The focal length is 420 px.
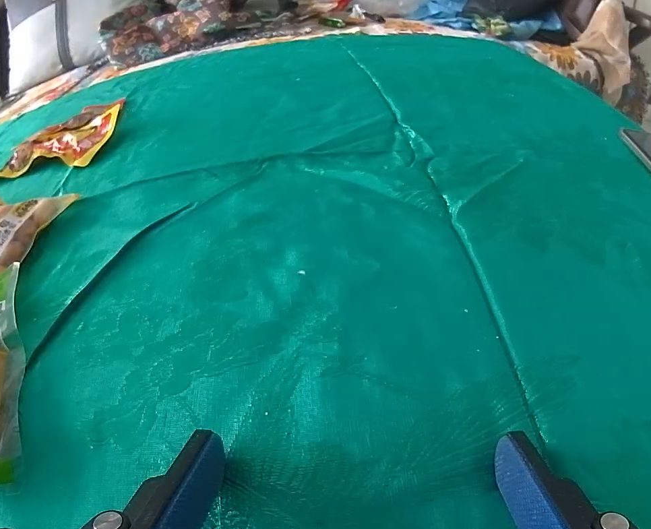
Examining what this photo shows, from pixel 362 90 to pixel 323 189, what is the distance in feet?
0.533

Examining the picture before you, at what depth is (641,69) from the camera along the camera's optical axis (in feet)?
2.606

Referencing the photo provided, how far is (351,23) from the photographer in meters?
0.922

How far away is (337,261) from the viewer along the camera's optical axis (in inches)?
6.86

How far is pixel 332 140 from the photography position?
26.0 cm

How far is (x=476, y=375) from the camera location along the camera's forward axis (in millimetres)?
130

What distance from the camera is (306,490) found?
0.106 meters

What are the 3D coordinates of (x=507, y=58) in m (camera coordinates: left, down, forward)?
(-0.218, -0.268, 0.443)

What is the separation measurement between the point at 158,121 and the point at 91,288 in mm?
201

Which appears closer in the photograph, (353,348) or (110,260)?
(353,348)

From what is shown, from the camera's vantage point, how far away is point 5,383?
13.0 cm

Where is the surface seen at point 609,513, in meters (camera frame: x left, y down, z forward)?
(-0.059, 0.049, 0.059)

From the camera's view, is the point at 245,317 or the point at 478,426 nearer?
the point at 478,426

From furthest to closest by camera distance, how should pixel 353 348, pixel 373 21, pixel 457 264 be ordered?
1. pixel 373 21
2. pixel 457 264
3. pixel 353 348

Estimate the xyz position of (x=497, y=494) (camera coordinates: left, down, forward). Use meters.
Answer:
(-0.049, 0.065, 0.099)

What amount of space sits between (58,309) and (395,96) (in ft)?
0.925

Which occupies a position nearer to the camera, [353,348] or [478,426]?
[478,426]

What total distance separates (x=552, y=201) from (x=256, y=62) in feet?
1.193

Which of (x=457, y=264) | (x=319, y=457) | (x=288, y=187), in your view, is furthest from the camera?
(x=288, y=187)

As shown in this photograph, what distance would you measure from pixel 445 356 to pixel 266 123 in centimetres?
22.0

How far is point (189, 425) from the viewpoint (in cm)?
12.4

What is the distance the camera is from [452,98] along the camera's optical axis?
31.6cm

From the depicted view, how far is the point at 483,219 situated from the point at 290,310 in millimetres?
104
